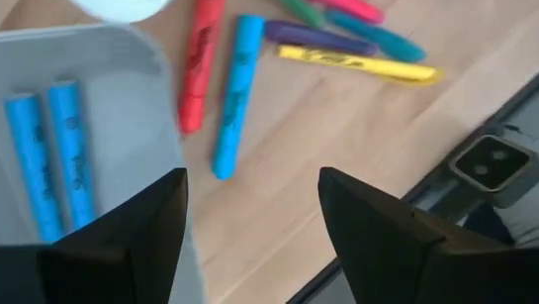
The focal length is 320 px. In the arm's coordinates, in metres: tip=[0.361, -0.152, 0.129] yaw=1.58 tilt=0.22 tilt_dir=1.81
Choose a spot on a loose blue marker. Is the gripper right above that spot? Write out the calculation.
Loose blue marker: at (234, 96)
Spot straight below the gripper: (204, 106)
Error right in the picture ≈ 0.022 m
Error up in the picture ≈ 0.006 m
Picture right, in the arm's axes = (cos(yaw), sin(yaw)) = (cos(1.58), sin(1.58)) = (-0.009, 1.000)
Picture up, in the arm's axes = (-sin(yaw), cos(yaw)) = (-1.000, -0.009)
Move = error right * picture right + error up * picture up = 0.022 * (-0.009, 1.000) + 0.006 * (-1.000, -0.009) = (-0.006, 0.022) m
New position = tip + move = (0.361, -0.152) + (-0.006, 0.022) = (0.355, -0.130) m
Length of the move = sqrt((-0.006)^2 + 0.022^2) = 0.023 m
Lined up (within 0.02 m)? 0.023 >= 0.02, so no
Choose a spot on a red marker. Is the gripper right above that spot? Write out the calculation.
Red marker: at (203, 42)
Spot straight below the gripper: (204, 106)
Error right in the picture ≈ -0.001 m
Error up in the picture ≈ 0.043 m
Picture right, in the arm's axes = (cos(yaw), sin(yaw)) = (cos(1.58), sin(1.58)) = (-0.009, 1.000)
Picture up, in the arm's axes = (-sin(yaw), cos(yaw)) = (-1.000, -0.009)
Move = error right * picture right + error up * picture up = -0.001 * (-0.009, 1.000) + 0.043 * (-1.000, -0.009) = (-0.043, -0.001) m
New position = tip + move = (0.361, -0.152) + (-0.043, -0.001) = (0.318, -0.153) m
Length of the move = sqrt((-0.043)^2 + (-0.001)^2) = 0.043 m
Lined up (within 0.02 m)? 0.043 >= 0.02, so no
